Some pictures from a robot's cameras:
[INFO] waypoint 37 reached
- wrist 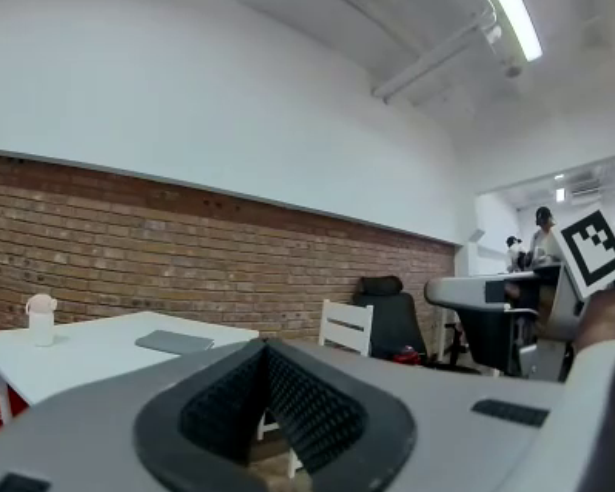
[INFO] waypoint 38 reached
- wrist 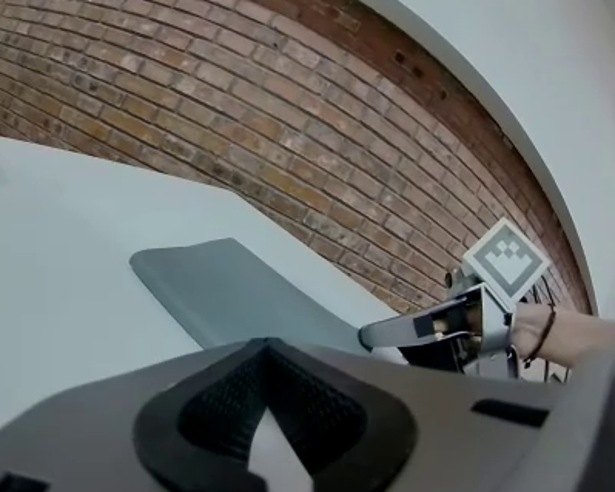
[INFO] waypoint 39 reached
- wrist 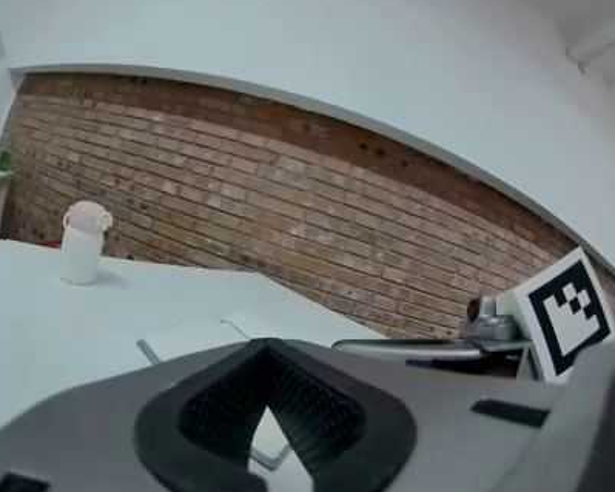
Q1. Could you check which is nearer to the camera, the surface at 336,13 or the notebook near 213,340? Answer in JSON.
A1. {"value": "notebook near 213,340"}

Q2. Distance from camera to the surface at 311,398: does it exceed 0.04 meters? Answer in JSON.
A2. {"value": true}

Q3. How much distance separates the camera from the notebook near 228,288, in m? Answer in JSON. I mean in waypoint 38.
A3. {"value_m": 0.22}

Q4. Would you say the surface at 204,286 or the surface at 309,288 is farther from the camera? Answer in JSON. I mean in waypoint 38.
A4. {"value": "surface at 309,288"}

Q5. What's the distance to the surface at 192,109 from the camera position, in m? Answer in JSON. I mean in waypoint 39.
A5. {"value_m": 0.82}

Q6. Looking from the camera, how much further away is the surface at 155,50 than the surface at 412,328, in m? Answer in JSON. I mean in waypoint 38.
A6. {"value_m": 0.22}

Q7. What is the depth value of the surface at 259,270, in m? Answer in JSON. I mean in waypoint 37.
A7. {"value_m": 1.38}

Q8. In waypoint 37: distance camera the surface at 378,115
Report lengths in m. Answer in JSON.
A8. {"value_m": 2.06}

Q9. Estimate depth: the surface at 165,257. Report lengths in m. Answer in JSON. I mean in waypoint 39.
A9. {"value_m": 0.85}

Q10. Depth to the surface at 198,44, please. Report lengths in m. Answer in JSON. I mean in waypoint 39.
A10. {"value_m": 0.67}

